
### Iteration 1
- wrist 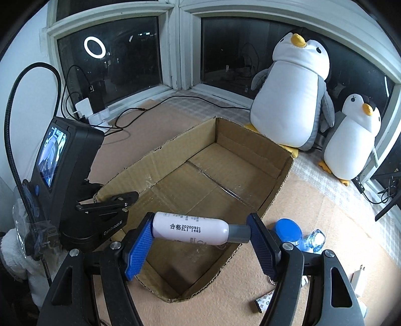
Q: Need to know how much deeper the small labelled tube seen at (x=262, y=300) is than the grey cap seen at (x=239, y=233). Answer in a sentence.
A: Taking the grey cap seen at (x=239, y=233) as the reference, the small labelled tube seen at (x=262, y=300) is farther away by 3.2 cm.
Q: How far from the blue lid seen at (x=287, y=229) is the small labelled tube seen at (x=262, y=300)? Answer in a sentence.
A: Measured in 3D, the distance from the small labelled tube seen at (x=262, y=300) to the blue lid seen at (x=287, y=229) is 10.5 cm.
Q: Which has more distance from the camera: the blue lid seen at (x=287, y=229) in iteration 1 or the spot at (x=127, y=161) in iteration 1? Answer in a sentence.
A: Of the spot at (x=127, y=161) in iteration 1 and the blue lid seen at (x=287, y=229) in iteration 1, the camera is farther from the spot at (x=127, y=161) in iteration 1.
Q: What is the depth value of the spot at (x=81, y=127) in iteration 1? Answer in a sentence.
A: From the lens, the spot at (x=81, y=127) in iteration 1 is about 8.1 cm away.

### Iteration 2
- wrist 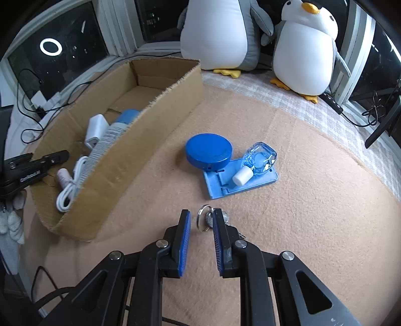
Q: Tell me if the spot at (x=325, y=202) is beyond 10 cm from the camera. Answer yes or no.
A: Yes
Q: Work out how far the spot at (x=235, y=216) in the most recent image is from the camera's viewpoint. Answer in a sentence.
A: Seen from the camera, the spot at (x=235, y=216) in the most recent image lies at a depth of 14.0 cm.
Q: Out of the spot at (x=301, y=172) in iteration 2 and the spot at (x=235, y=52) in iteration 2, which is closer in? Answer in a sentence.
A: Looking at the spot at (x=301, y=172) in iteration 2 and the spot at (x=235, y=52) in iteration 2, what sits nearer the lens is the spot at (x=301, y=172) in iteration 2.
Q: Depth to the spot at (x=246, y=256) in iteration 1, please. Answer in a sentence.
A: The estimated depth of the spot at (x=246, y=256) in iteration 1 from the camera is 18.0 cm.
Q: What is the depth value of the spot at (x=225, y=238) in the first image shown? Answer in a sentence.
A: The spot at (x=225, y=238) in the first image shown has a depth from the camera of 9.8 cm.
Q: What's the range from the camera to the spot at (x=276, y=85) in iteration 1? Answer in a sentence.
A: Seen from the camera, the spot at (x=276, y=85) in iteration 1 lies at a depth of 25.6 cm.
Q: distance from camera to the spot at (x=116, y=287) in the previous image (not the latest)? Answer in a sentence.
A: The distance from the camera to the spot at (x=116, y=287) in the previous image (not the latest) is 4.2 cm.
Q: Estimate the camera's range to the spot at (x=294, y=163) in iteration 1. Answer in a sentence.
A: The spot at (x=294, y=163) in iteration 1 lies at roughly 29.6 cm from the camera.
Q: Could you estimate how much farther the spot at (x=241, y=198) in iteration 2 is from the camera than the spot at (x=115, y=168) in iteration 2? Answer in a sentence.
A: The extra depth of the spot at (x=241, y=198) in iteration 2 over the spot at (x=115, y=168) in iteration 2 is 2.5 cm.
